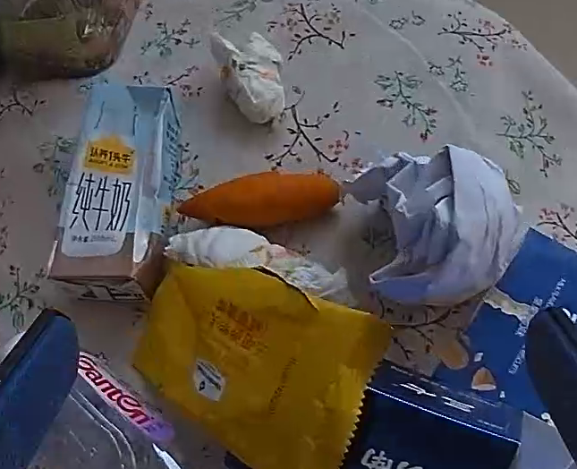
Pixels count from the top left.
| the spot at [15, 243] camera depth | 30.4 cm |
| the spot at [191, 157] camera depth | 31.4 cm |
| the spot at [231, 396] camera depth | 20.4 cm |
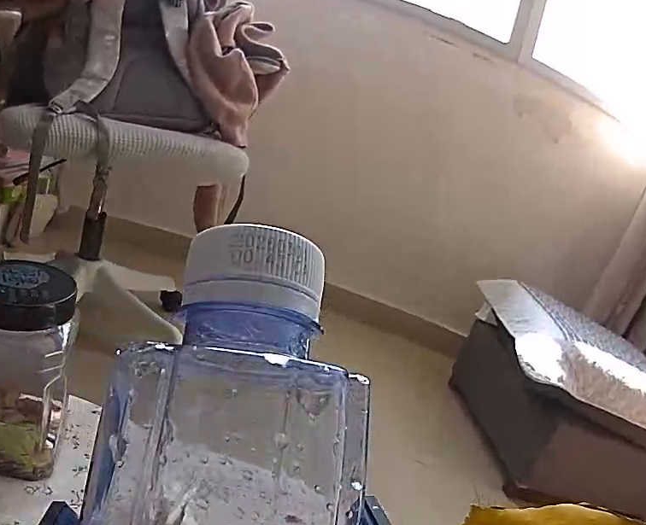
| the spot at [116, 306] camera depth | 111.7 cm |
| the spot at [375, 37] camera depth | 163.9 cm |
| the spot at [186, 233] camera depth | 181.0 cm |
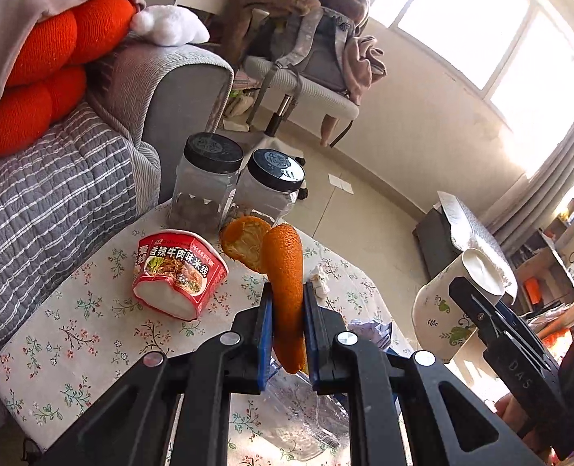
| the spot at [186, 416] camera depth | 4.4 cm |
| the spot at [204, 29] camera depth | 34.2 cm |
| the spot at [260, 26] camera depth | 80.6 cm |
